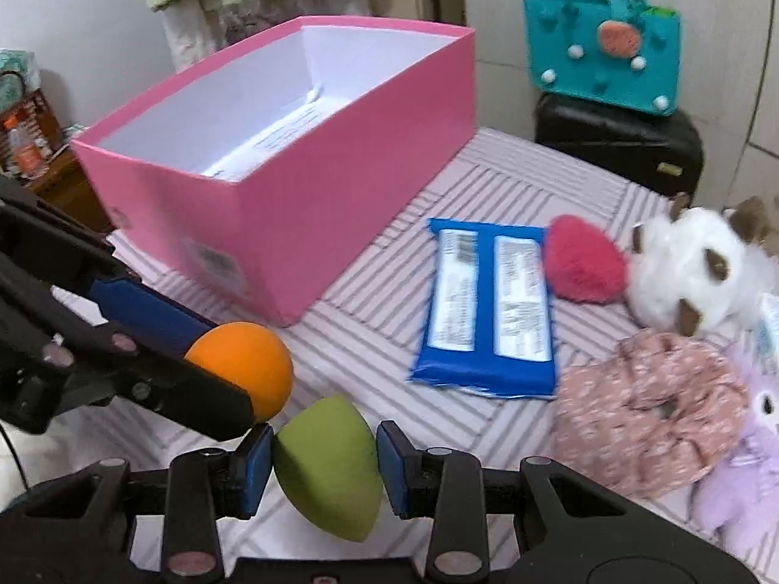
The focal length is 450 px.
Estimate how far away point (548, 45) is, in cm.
62.0
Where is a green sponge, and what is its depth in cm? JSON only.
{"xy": [328, 472], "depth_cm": 13.6}
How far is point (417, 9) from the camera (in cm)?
94.9
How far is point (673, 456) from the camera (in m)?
0.152
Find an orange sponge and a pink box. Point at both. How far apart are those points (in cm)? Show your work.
Orange sponge: at (243, 364), depth ≈ 15.0 cm
Pink box: at (282, 167), depth ≈ 21.6 cm
Gap in the image plane ≈ 9.4 cm
Depth gap = 21.6 - 15.0 = 6.6 cm
Total distance = √(gap in the image plane² + depth gap²) = √(9.4² + 6.6²) = 11.5 cm
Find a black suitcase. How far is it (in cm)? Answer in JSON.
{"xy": [621, 145], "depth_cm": 63.7}
